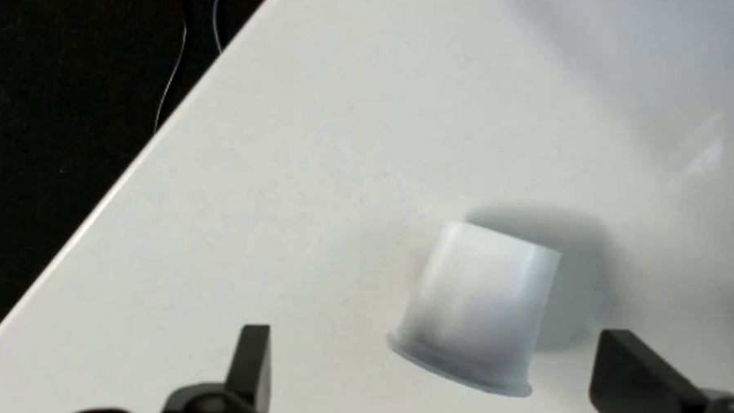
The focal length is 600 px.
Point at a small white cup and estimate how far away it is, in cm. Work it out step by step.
Pixel: (465, 334)
Edges: (454, 379), (501, 233)
Size in pixels = sqrt((501 - 454)**2 + (379 - 233)**2) = 153 px
Physical size ~ 4.8 cm
Distance = focal length * physical size / size in pixels = 600 * 4.8 / 153 = 18.8 cm
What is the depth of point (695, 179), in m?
0.209
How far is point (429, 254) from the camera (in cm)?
21.7
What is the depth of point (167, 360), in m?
0.230
